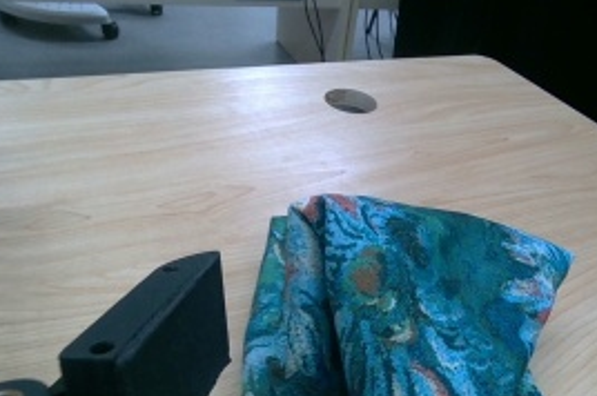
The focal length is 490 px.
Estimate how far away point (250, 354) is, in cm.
18.8
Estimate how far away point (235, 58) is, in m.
1.820
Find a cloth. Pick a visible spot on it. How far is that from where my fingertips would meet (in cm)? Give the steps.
Where the fingertips would meet: pixel (406, 279), depth: about 11.4 cm
Cloth: pixel (406, 290), depth: about 15.7 cm
Ahead = object depth - fingertip depth = 15.7 - 11.4 = 4.3 cm
Right of the fingertips: about 0.4 cm
Down from the fingertips: about 0.7 cm
Total distance = sqrt(ahead^2 + right^2 + down^2) = sqrt(4.3^2 + 0.4^2 + 0.7^2) = 4.4 cm
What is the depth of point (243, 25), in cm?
207.7
